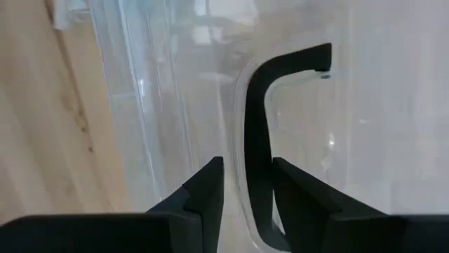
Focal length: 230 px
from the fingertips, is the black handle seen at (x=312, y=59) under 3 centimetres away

No.

